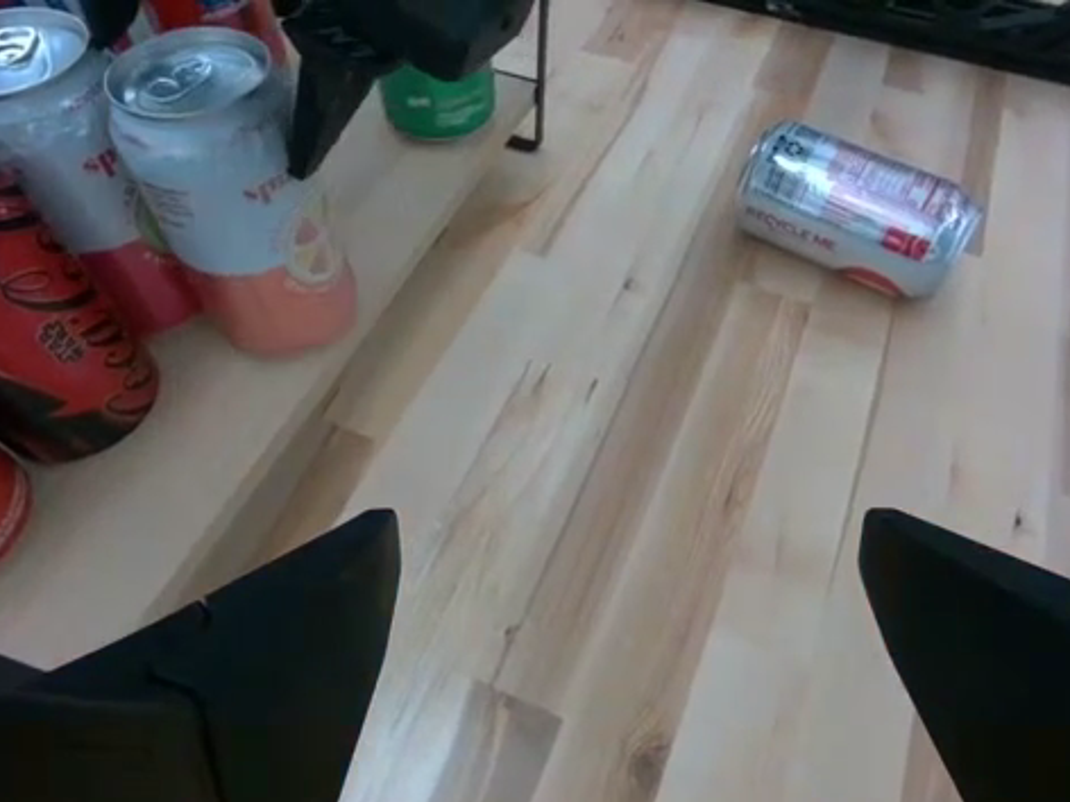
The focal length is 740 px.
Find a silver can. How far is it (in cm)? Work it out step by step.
Location: (862, 214)
Endpoints: (747, 169), (959, 254)
Span in pixels = √((959 - 747)² + (254 - 169)²) = 228 px
Actual span ≈ 12.0 cm
Distance = focal length × actual span / span in pixels = 740 × 12.0 / 228 = 38.9 cm
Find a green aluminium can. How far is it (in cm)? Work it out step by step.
Location: (438, 112)
Endpoints: (384, 103), (493, 103)
Span in pixels = 493 - 384 = 109 px
Actual span ≈ 5.9 cm
Distance = focal length × actual span / span in pixels = 740 × 5.9 / 109 = 40.1 cm
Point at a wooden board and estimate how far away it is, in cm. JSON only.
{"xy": [137, 508], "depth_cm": 28.7}
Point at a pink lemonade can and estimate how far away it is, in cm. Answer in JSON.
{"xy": [198, 87], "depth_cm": 24.3}
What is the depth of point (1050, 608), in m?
0.073
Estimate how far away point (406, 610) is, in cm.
31.8
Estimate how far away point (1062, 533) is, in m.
0.349
